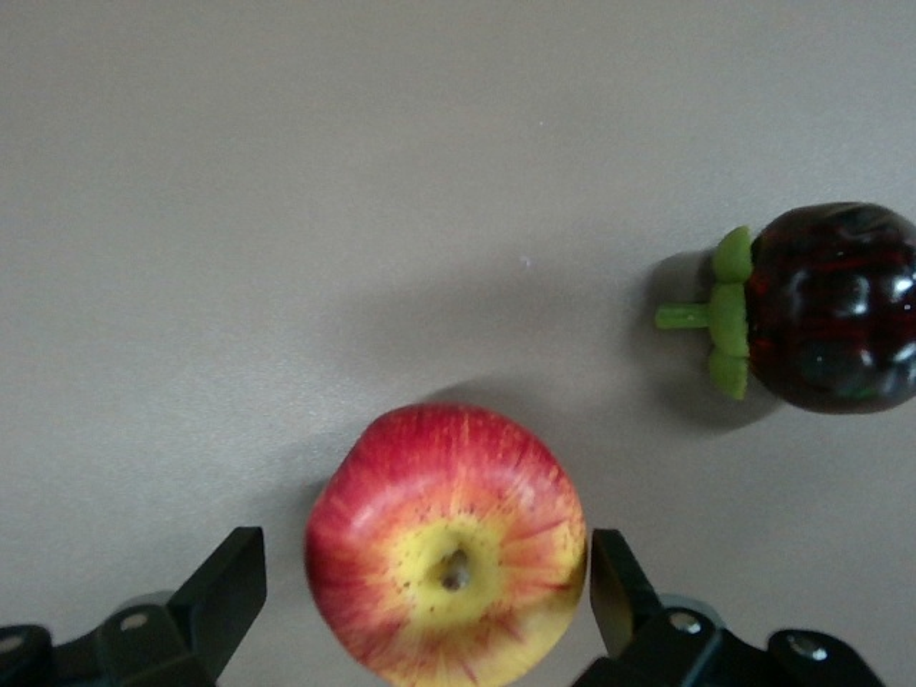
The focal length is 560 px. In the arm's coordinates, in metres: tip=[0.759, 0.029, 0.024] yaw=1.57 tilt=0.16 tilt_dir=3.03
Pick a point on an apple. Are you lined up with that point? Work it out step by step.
Apple: pixel (445, 544)
Spot straight below the gripper: (427, 559)
Offset right in the picture ≈ 0.006 m
Offset up in the picture ≈ 0.014 m
Picture right, in the arm's axes = (cos(yaw), sin(yaw)) = (cos(1.57), sin(1.57)) = (0.001, 1.000)
Picture up, in the arm's axes = (-sin(yaw), cos(yaw)) = (-1.000, 0.001)
Move = offset right × picture right + offset up × picture up = 0.006 × (0.001, 1.000) + 0.014 × (-1.000, 0.001) = (-0.014, 0.006) m
Goal = tip + move = (0.759, 0.029) + (-0.014, 0.006) = (0.745, 0.035) m
Distance to move = √((-0.014)² + 0.006²) = 0.015 m
Lined up (within 0.02 m)? 0.015 < 0.02, so yes
